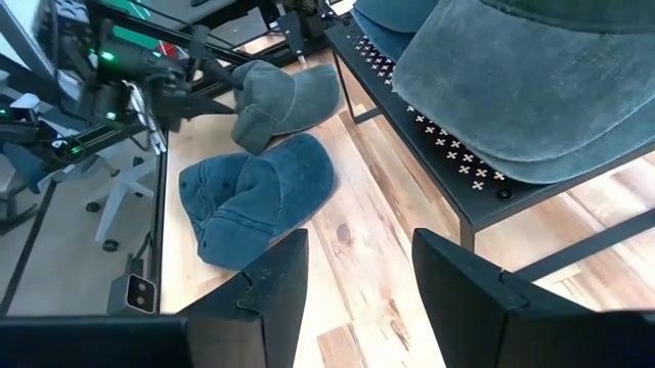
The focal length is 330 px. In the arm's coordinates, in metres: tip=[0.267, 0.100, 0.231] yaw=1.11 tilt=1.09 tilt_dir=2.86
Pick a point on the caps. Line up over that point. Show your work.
Caps: at (256, 194)
Where the gripper would land: below the image
Error right in the image ~ -0.181 m
Error up in the image ~ 0.204 m
Image right, in the arm's axes = (cos(yaw), sin(yaw)) = (cos(1.11), sin(1.11)) = (0.445, 0.896)
Image up, in the arm's axes = (-sin(yaw), cos(yaw)) = (-0.896, 0.445)
Move = error right * image right + error up * image up = -0.181 * (0.445, 0.896) + 0.204 * (-0.896, 0.445) = (-0.263, -0.071) m
New position = tip + move = (0.267, 0.100) + (-0.263, -0.071) = (0.004, 0.029) m
Length of the move = sqrt((-0.263)**2 + (-0.071)**2) = 0.272 m
Lined up already (within 0.02 m)? 0.272 >= 0.02, so no
